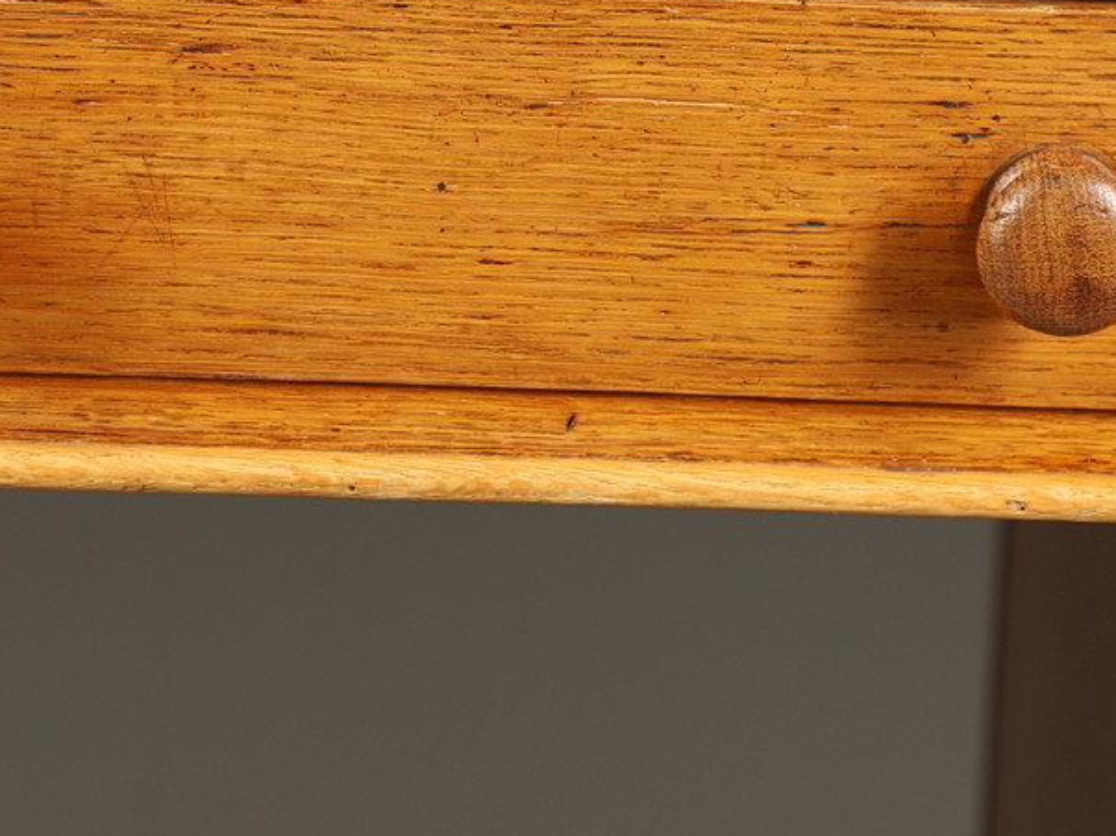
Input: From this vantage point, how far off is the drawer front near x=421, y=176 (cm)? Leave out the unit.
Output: 106.8
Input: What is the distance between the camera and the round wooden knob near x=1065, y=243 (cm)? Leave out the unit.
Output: 103.9
